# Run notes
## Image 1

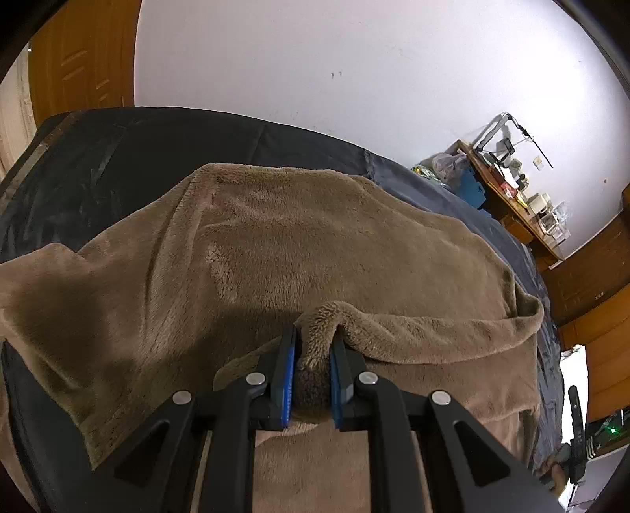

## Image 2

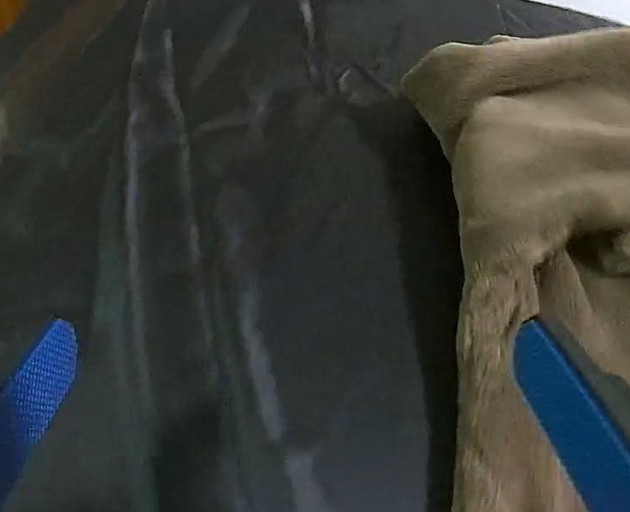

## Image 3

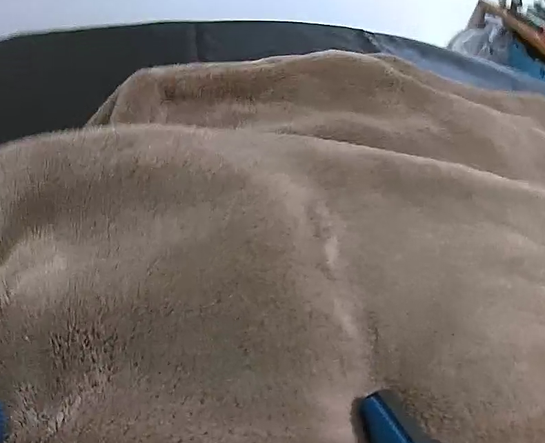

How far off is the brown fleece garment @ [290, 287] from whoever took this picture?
11.0 centimeters
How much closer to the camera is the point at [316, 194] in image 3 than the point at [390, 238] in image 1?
6.6 centimeters
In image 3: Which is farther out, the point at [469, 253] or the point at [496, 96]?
the point at [496, 96]
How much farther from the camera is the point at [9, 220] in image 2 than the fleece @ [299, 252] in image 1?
6.2 centimeters
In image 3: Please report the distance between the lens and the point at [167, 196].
12.3 centimeters
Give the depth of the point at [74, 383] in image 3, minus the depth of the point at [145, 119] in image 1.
-11.5 centimeters
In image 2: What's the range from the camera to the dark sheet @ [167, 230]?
24.0 centimeters
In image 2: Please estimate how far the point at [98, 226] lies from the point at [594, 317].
23.4 centimeters
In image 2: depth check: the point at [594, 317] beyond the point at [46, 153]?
no
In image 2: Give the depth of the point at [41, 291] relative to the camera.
21.0 centimeters
